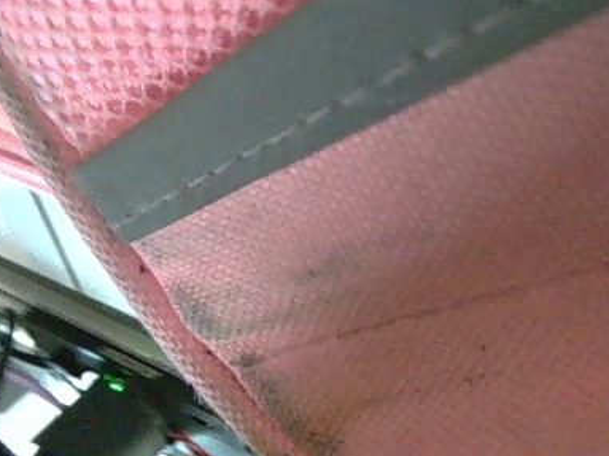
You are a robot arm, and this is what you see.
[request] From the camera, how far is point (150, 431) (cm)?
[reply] It's about 37.1 centimeters away.
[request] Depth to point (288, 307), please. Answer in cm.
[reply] 8.6 centimeters from the camera.
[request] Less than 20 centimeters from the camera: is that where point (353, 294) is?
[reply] Yep.
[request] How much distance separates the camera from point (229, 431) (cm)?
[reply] 34.6 centimeters, roughly.
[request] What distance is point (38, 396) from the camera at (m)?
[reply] That's 0.487 meters.
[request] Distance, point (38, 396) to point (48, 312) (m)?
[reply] Somewhere around 0.108 meters.
